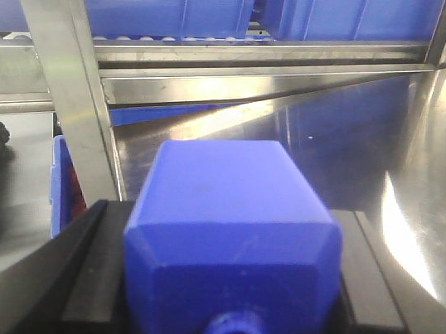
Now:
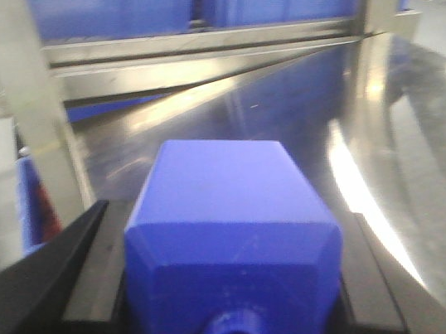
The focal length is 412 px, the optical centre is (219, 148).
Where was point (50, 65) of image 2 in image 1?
[100, 65]
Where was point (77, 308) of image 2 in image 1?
on the gripper
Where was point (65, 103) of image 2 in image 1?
[110, 106]
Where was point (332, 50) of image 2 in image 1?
[400, 79]
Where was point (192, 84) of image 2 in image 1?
[245, 99]
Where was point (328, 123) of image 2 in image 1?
[387, 172]
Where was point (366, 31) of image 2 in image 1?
[441, 61]
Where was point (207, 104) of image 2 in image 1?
[257, 127]
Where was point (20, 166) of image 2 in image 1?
[56, 143]
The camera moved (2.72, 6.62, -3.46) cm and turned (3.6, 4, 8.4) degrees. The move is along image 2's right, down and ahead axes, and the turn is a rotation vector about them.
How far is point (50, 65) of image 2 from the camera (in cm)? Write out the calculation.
In image 1: (100, 65)
Lens distortion: small
With the camera's turn undone = (100, 65) rotated by (-3.6, -4, -8.4) degrees = (60, 110)
Shift in y = 110 − 65 = 45 px
Pixels from centre = 110 − 148 = -38 px
Depth = (focal length × move down − pixels from centre × move ahead) ÷ shift = (412 × 6.62 − (-38) × (-3.46)) ÷ 45 = (2727.44 − 131.48) ÷ 45 = 2595.96 ÷ 45 = 57.7 cm
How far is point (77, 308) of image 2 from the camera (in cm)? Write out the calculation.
In image 1: it moves with the camera, so can't triangulate
Depth ≈ 7.9 cm
